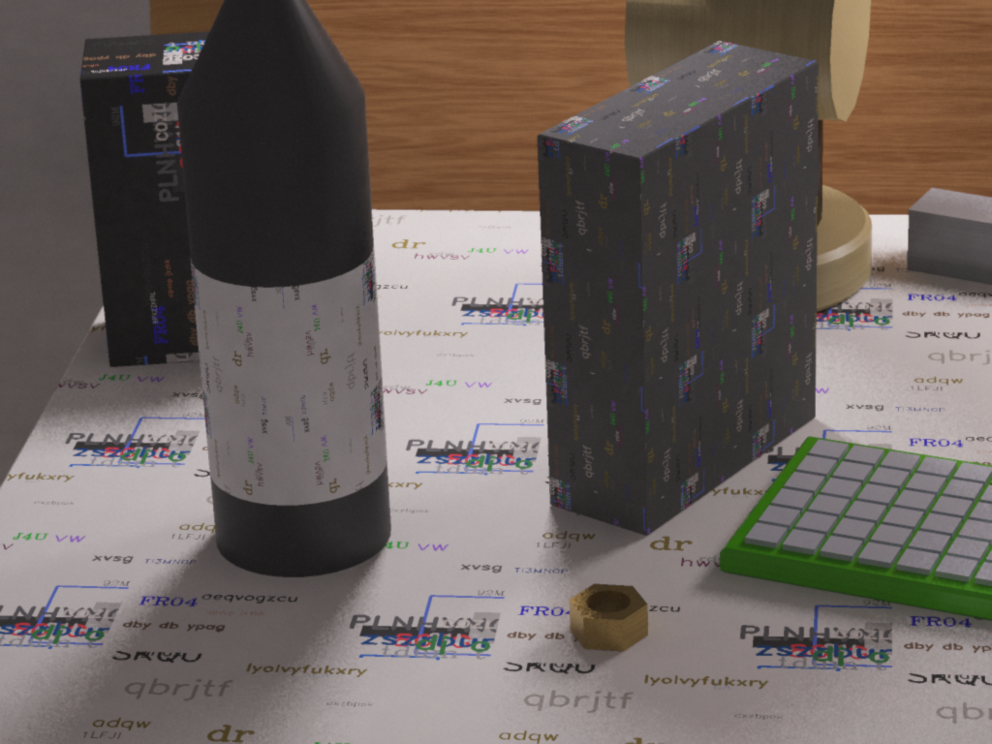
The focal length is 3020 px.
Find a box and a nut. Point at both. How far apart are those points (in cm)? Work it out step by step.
Box: pixel (679, 282), depth ≈ 146.5 cm
Nut: pixel (608, 617), depth ≈ 139.4 cm
Difference across the image ≈ 16.1 cm
Depth difference = 146.5 − 139.4 = 7.1 cm
Total distance = √(difference across the image² + depth difference²) = √(16.1² + 7.1²) = 17.6 cm
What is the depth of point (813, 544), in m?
1.449
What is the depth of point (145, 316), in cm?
168.7
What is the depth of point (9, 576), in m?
1.486
